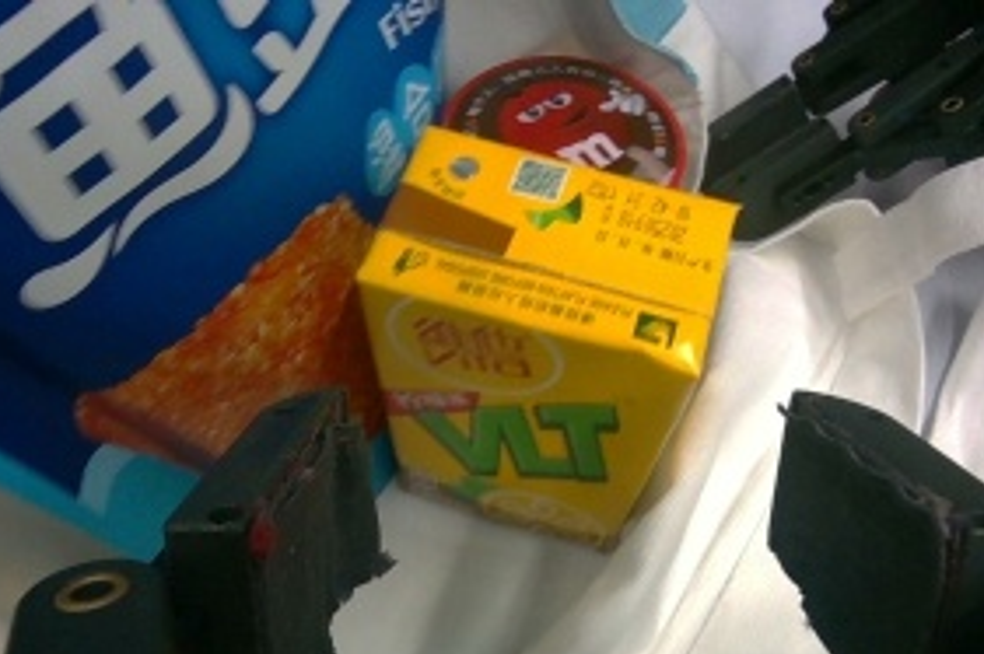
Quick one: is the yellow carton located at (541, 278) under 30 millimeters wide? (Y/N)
N
